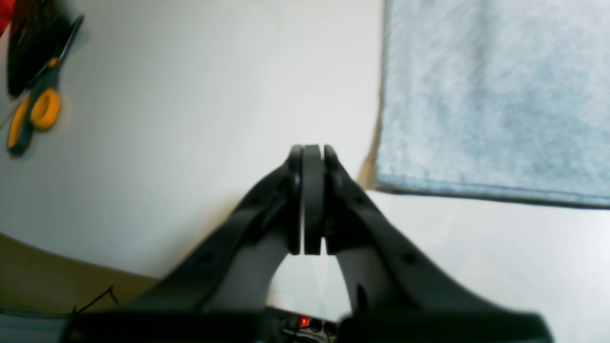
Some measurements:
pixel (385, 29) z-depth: 19.6 cm
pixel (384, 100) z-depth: 17.5 cm
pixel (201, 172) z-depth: 20.2 cm
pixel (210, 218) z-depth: 18.5 cm
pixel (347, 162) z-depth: 16.8 cm
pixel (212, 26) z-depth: 26.6 cm
